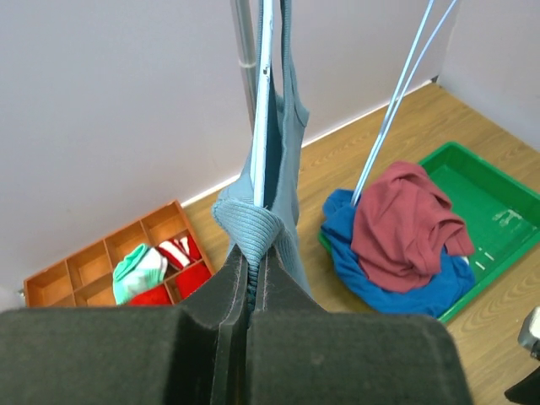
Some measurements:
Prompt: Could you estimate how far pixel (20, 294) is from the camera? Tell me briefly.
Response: Somewhere near 72 centimeters.

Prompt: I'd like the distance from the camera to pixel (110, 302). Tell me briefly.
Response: 65 centimeters, roughly.

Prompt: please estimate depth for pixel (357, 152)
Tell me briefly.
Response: Roughly 79 centimeters from the viewpoint.

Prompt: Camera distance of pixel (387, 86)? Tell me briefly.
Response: Its depth is about 84 centimeters.

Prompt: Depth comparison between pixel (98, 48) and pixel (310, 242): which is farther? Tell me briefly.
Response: That's pixel (310, 242).

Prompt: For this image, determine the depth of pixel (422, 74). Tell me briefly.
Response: It's about 88 centimeters away.

